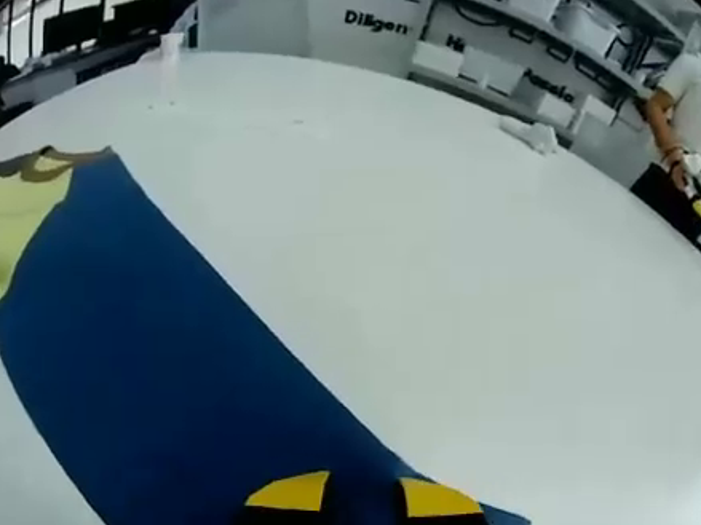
Prompt: What is the true 3D distance from point [304, 254] to point [165, 385], in centimetres? No need to be exact.
Response: 11 centimetres.

Prompt: Depth to point [566, 163], please. In centimetres, please. No need to be exact.
Response: 63 centimetres.

Prompt: How far is point [566, 163] from point [211, 345], in centimetres? No need to be exact.
Response: 78 centimetres.

Prompt: Is point [211, 345] nearer to the point the photo was taken from than point [227, 211]? Yes or no?
Response: Yes.

Prompt: How far is point [489, 335] from where the picture was taken, in centimetres? No need to be exact.
Response: 19 centimetres.

